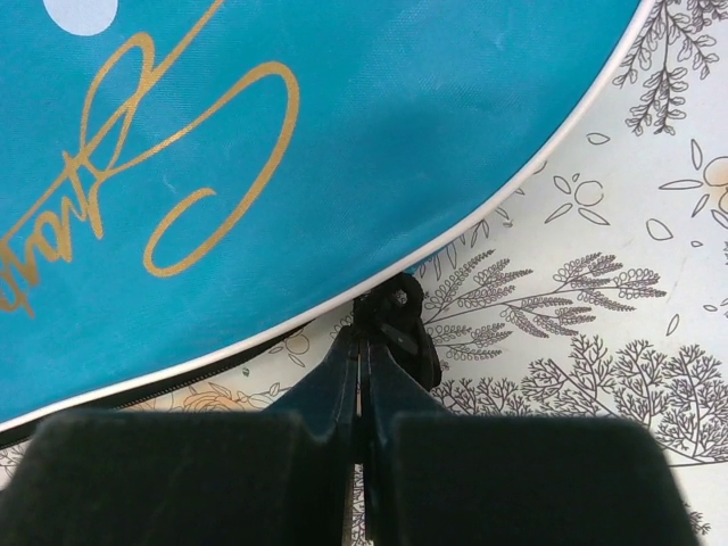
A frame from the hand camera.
Depth estimate for pixel column 481, row 113, please. Use centimeters. The estimated depth of pixel column 481, row 113 from the camera is 12.2 centimetres.
How far away does pixel column 514, row 121 sit from the point where this was shot? Use centimeters. Pixel column 514, row 121 is at a depth of 12.2 centimetres.
Give the depth of pixel column 694, row 175 relative to the camera. Use centimeters. From the viewpoint of this photo, pixel column 694, row 175 is 12.9 centimetres away.
If I'm looking through this camera, how far away is pixel column 315, row 296? Use centimeters. Along the camera's viewing axis, pixel column 315, row 296 is 13.6 centimetres out.
Is pixel column 490, row 497 located more distant from the camera compared to pixel column 170, row 320? Answer yes or no. no
what depth is pixel column 9, row 172 at
Use centimeters. The estimated depth of pixel column 9, row 172 from the camera is 14.5 centimetres.
